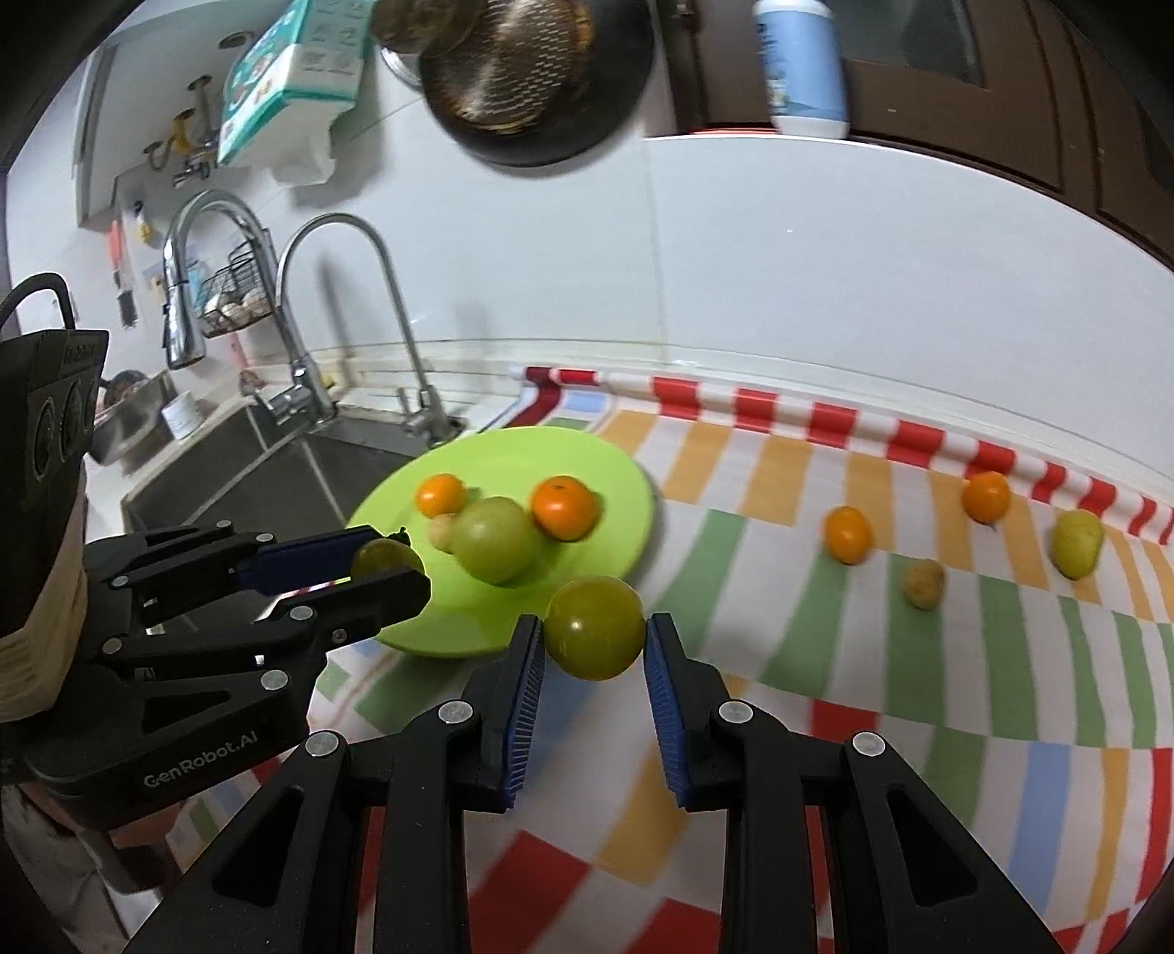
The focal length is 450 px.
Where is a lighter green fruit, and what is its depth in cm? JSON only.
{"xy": [594, 628], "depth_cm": 11.3}
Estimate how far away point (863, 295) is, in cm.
26.9
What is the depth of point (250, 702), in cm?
6.9
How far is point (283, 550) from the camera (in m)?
0.136
